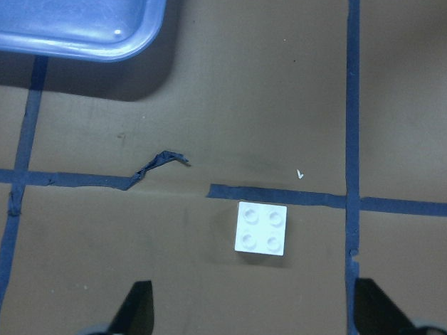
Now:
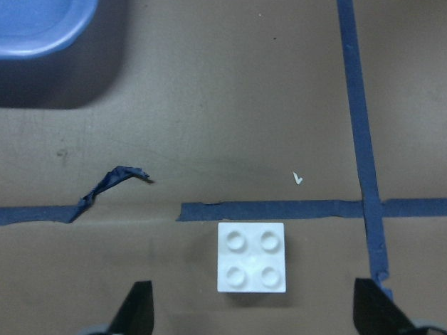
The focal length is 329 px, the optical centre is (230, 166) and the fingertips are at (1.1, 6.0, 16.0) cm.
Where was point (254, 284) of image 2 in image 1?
[261, 248]
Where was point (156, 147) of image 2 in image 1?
[194, 139]
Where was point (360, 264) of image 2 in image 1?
[338, 243]
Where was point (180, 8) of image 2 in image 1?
[221, 26]
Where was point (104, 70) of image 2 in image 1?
[157, 72]
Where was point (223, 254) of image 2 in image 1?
[241, 225]
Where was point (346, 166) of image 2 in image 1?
[337, 169]
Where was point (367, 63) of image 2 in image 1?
[364, 89]
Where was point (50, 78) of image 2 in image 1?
[115, 75]
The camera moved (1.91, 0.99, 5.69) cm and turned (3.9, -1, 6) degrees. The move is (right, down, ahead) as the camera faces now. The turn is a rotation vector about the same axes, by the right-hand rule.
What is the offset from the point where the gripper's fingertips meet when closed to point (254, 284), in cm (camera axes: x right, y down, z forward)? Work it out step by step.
Same point in image 1: (261, 248)
Lens distortion: small
Corrected for the turn = (261, 248) rotated by (-3.9, 1, -6) degrees = (277, 268)
Shift in x = 277 − 254 = 23 px
Pixels from centre = 277 − 230 = 47 px
Depth = (focal length × move right − pixels from centre × move ahead) / shift = (329 × 1.91 − 47 × 5.69) / 23 = (628.39 − 267.43) / 23 = 360.96 / 23 = 15.7 cm
Right of the camera = (x − centre x) × depth / focal length = (254 − 230) × 15.7 / 329 = 1.1 cm
Down from the camera = (y − centre y) × depth / focal length = (284 − 166) × 15.7 / 329 = 5.6 cm
Offset = (right, down, depth) − fingertips = (1.1, 5.6, 15.7) − (1.1, 6.0, 16.0) = (0.0, -0.4, -0.3) cm
Is that point where the fingertips would close? yes
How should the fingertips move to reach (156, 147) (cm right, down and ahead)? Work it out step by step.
Same point in image 1: (194, 139)
Lens distortion: small
Corrected for the turn = (194, 139) rotated by (-3.9, 1, -6) degrees = (198, 165)
Shift in x = 198 − 156 = 42 px
Pixels from centre = 198 − 230 = -32 px
Depth = (focal length × move right − pixels from centre × move ahead) / shift = (329 × 1.91 − (-32) × 5.69) / 42 = (628.39 − (-182.08)) / 42 = 810.47 / 42 = 19.3 cm
Right of the camera = (x − centre x) × depth / focal length = (156 − 230) × 19.3 / 329 = -4.3 cm
Down from the camera = (y − centre y) × depth / focal length = (147 − 166) × 19.3 / 329 = -1.1 cm
Offset = (right, down, depth) − fingertips = (-4.3, -1.1, 19.3) − (1.1, 6.0, 16.0) = (-5.4, -7.1, 3.3) cm
Is that point where the fingertips would close? no
